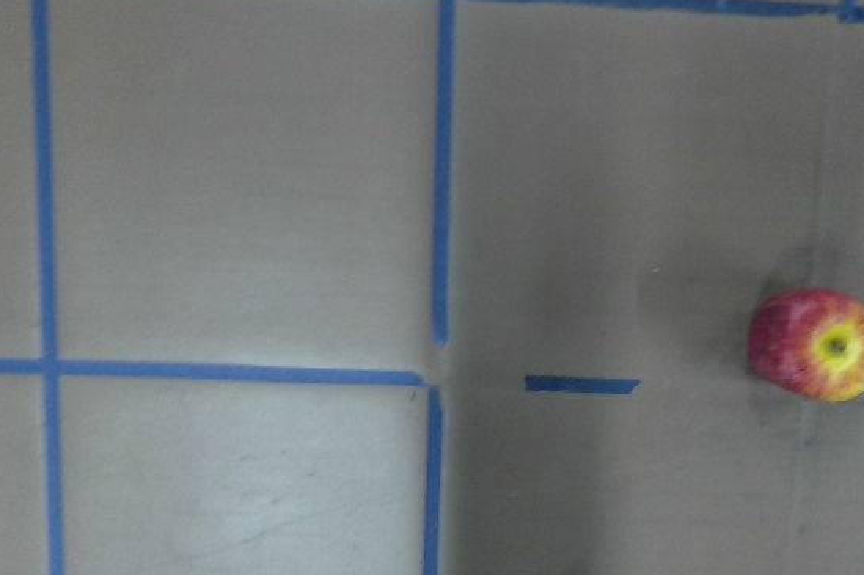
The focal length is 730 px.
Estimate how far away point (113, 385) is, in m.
0.453
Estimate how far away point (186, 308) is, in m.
0.450
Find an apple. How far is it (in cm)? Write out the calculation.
Pixel: (816, 341)
Edge pixels: (800, 392), (834, 291)
Size in the image = √((834 − 800)² + (392 − 291)²) = 107 px
Physical size ≈ 6.0 cm
Depth = focal length × physical size ÷ size in the image = 730 × 6.0 ÷ 107 = 40.9 cm
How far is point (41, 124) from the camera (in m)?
0.434
